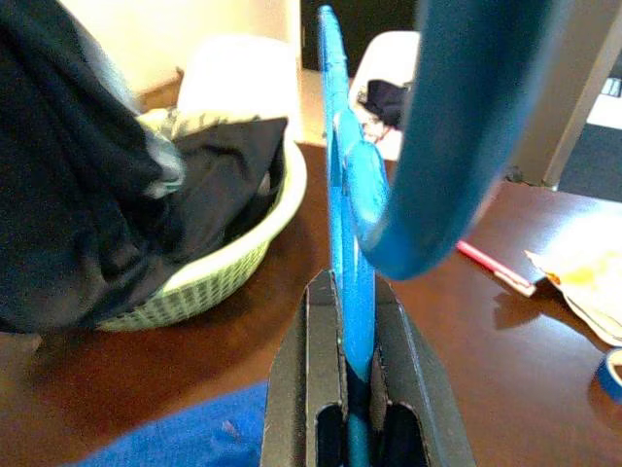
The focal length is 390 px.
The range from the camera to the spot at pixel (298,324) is 8.2 centimetres.
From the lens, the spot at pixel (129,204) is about 27.7 centimetres away.
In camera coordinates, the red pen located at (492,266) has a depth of 35.2 centimetres.
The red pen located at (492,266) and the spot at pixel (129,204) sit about 30.5 centimetres from each other.
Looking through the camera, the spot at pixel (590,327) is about 30.1 centimetres away.
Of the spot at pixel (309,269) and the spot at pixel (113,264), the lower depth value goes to the spot at pixel (113,264).
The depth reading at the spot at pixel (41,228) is 21.6 centimetres.
